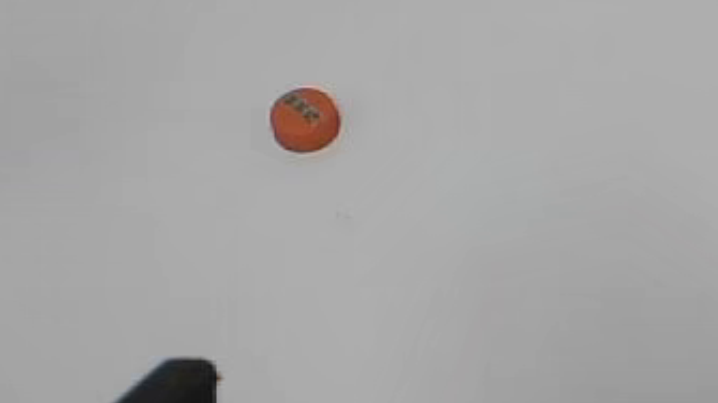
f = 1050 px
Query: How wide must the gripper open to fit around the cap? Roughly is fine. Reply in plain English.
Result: 3 centimetres, roughly.
